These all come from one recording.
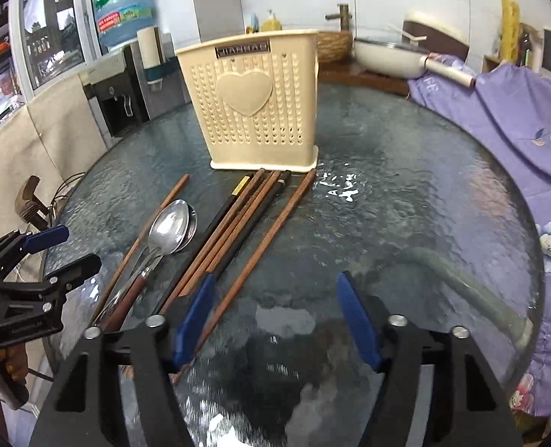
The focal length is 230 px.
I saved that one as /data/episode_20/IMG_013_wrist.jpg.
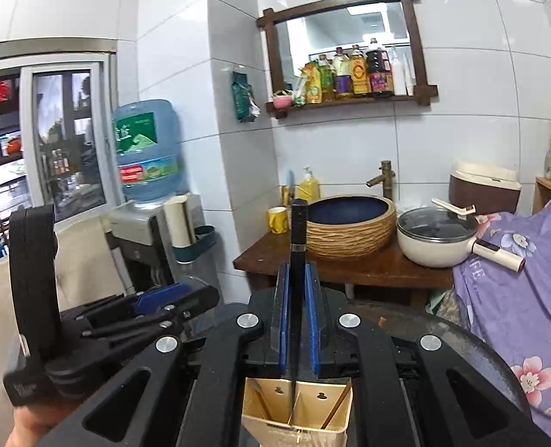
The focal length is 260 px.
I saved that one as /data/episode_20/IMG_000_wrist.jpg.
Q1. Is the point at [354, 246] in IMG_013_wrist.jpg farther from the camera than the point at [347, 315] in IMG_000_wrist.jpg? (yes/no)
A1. Yes.

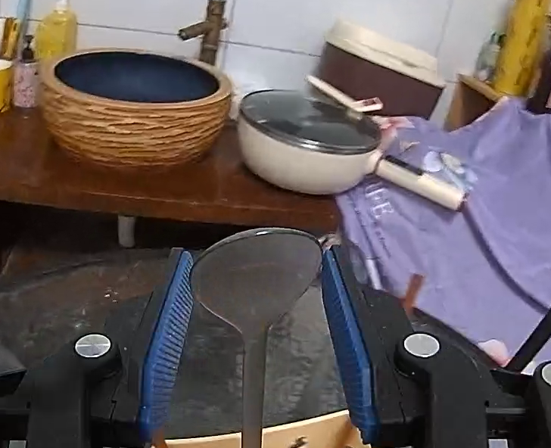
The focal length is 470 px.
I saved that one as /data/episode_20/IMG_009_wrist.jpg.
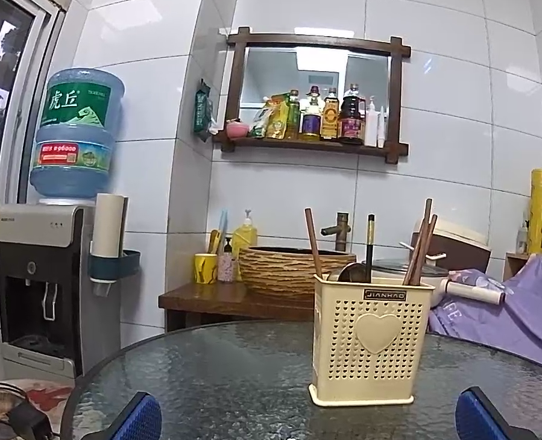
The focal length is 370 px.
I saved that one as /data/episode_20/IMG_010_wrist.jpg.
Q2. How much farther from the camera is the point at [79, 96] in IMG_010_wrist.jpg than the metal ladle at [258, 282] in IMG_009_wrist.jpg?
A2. 77.6 cm.

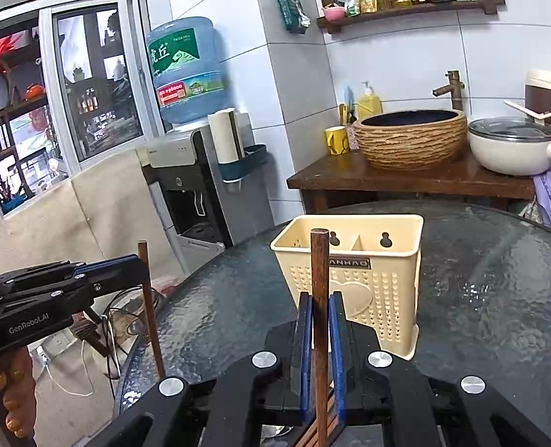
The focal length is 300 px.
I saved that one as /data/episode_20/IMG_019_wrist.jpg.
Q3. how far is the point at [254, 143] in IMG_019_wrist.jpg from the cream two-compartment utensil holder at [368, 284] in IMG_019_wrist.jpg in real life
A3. About 96.2 cm.

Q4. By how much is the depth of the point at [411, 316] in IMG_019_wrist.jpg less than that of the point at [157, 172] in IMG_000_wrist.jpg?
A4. 63.1 cm.

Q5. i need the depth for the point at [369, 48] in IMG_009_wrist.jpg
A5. About 93.6 cm.

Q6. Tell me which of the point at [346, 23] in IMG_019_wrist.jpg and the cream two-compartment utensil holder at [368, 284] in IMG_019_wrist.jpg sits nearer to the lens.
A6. The cream two-compartment utensil holder at [368, 284] in IMG_019_wrist.jpg.

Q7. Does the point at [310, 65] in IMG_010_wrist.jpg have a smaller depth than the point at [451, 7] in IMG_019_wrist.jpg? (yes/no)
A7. No.

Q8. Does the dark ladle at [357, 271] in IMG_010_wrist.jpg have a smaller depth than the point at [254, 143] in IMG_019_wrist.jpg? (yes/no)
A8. Yes.

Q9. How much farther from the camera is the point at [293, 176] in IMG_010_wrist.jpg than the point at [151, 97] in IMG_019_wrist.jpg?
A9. 34.3 cm.

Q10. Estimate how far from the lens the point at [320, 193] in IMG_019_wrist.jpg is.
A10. About 101.0 cm.

